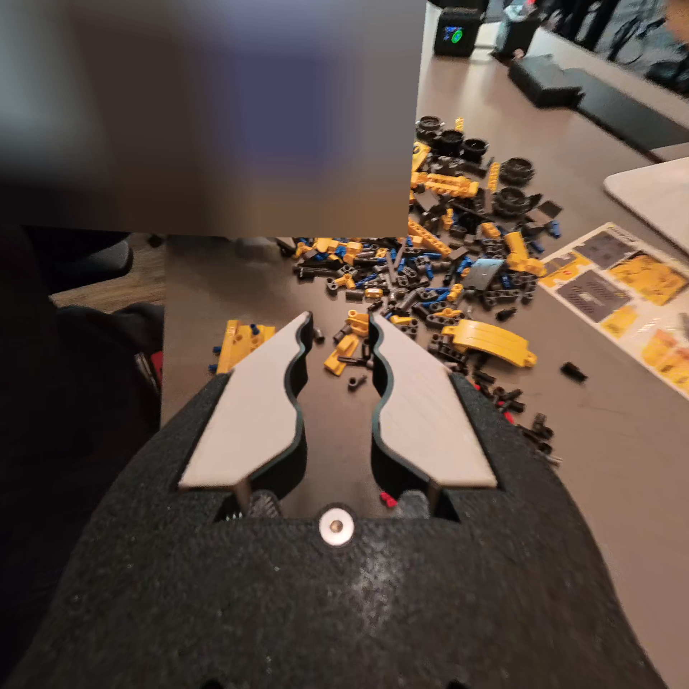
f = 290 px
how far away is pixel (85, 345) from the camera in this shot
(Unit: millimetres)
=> 269 millimetres
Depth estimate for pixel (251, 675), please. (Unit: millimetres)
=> 37 millimetres
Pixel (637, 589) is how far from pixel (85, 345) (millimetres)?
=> 434 millimetres
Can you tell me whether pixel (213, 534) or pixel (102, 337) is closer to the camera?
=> pixel (213, 534)
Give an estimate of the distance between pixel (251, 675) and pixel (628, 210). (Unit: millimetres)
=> 463 millimetres
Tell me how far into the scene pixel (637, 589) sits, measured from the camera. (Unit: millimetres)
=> 155 millimetres
